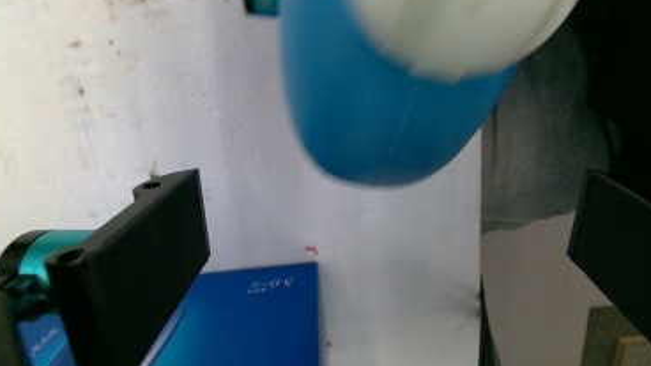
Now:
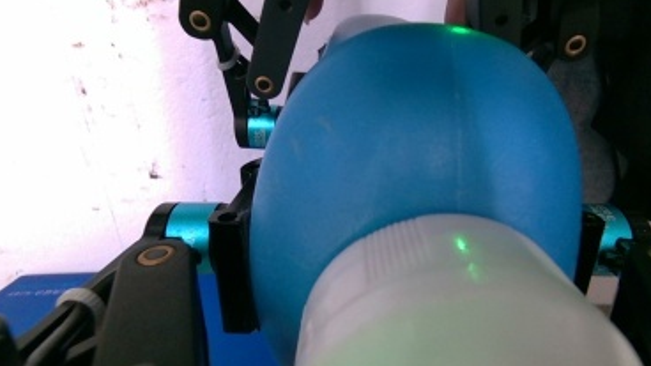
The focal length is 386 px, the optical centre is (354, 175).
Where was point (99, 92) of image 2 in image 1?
[97, 92]
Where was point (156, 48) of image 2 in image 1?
[155, 44]
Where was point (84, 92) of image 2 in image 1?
[81, 93]
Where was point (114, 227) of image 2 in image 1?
hidden
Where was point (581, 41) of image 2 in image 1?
moved
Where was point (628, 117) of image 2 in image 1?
[618, 93]
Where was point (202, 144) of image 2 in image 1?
[204, 139]
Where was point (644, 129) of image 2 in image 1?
[635, 103]
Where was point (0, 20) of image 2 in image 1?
out of view
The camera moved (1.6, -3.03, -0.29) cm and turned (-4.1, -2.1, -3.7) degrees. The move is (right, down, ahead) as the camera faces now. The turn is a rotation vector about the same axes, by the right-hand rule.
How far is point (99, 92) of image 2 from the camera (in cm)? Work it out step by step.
Match in image 1: (97, 92)
Lens distortion: small
Corrected for the turn = (97, 92) rotated by (4.1, 2.1, 3.7) degrees = (119, 49)
Shift in y = 49 - 92 = -43 px
Pixels from centre = 49 - 175 = -126 px
Depth = (focal length * move down - pixels from centre * move ahead) / shift = (386 * (-3.03) - (-126) * (-0.29)) / (-43) = (-1169.58 - 36.54) / (-43) = -1206.12 / (-43) = 28.0 cm
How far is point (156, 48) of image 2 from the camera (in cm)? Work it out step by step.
Match in image 1: (155, 44)
Lens distortion: small
Corrected for the turn = (155, 44) rotated by (4.1, 2.1, 3.7) degrees = (177, 3)
Shift in y = 3 - 48 = -45 px
Pixels from centre = 3 - 175 = -172 px
Depth = (focal length * move down - pixels from centre * move ahead) / shift = (386 * (-3.03) - (-172) * (-0.29)) / (-45) = (-1169.58 - 49.88) / (-45) = -1219.46 / (-45) = 27.1 cm
